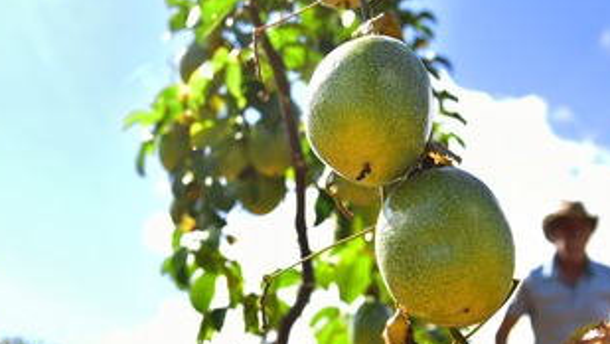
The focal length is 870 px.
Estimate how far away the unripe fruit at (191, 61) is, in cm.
239.5
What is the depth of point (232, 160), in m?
2.26
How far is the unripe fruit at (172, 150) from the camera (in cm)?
238.7
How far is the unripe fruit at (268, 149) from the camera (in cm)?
221.3
